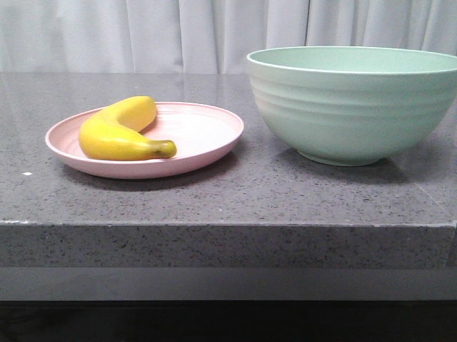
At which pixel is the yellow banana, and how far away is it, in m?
(113, 133), 0.285 m
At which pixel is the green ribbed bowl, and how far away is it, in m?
(334, 106), 0.270 m
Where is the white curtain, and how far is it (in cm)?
(37, 36), 80.5 cm
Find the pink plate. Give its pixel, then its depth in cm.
(202, 132), 42.9 cm
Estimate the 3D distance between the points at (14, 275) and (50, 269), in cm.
3.1
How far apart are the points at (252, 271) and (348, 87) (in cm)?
16.5
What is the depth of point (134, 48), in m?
0.817
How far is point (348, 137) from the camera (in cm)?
28.3
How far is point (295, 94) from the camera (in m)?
0.281
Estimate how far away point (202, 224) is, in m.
0.253
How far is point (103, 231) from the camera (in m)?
0.254
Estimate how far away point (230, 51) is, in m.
0.814
